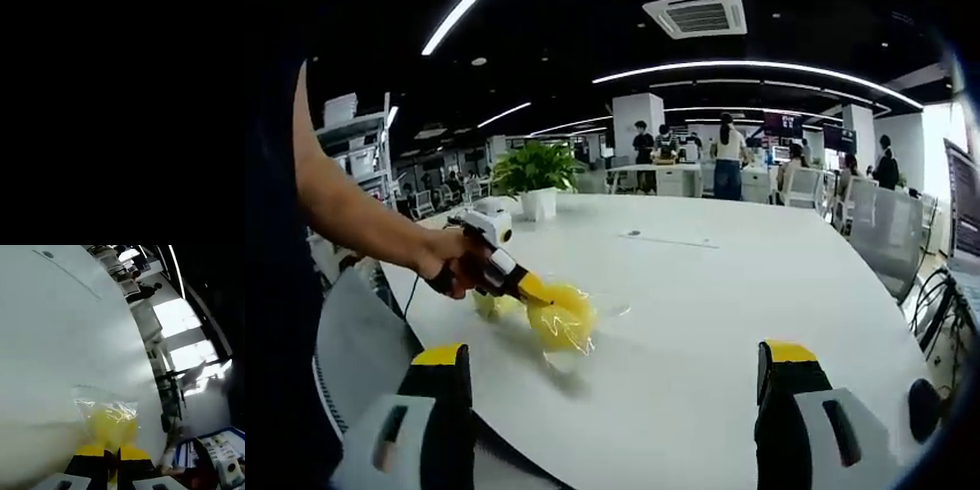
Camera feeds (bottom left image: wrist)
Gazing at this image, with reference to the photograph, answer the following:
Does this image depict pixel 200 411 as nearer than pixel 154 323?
No

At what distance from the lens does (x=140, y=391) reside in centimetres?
38.4

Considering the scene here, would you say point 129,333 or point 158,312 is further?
point 158,312

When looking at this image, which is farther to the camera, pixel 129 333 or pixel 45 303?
pixel 129 333

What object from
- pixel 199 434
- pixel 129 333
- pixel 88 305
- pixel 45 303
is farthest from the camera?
pixel 199 434

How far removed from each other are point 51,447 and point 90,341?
0.591 ft

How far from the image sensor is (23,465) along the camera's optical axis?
0.063m

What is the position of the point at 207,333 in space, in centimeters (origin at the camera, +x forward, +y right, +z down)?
(275.7, 217.6, -92.3)

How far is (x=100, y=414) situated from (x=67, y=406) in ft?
0.166

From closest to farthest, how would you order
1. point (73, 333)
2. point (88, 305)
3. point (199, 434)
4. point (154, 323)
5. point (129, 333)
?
1. point (73, 333)
2. point (88, 305)
3. point (129, 333)
4. point (154, 323)
5. point (199, 434)

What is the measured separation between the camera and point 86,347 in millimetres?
210

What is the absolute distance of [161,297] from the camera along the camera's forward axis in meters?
3.464

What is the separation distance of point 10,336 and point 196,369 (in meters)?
0.835

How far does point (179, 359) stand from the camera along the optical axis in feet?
9.606

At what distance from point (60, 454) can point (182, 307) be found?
399.0 centimetres

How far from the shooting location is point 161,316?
3343mm

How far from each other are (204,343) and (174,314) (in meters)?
1.125

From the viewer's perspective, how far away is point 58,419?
12.0cm

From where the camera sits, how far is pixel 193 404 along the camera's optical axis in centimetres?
255.4

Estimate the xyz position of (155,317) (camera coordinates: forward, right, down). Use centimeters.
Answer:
(117.6, 31.7, -49.0)

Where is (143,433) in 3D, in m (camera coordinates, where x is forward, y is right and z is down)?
(0.311, 0.057, 0.172)

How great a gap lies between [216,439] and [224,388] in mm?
1222

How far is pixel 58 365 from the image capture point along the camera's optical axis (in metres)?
0.146
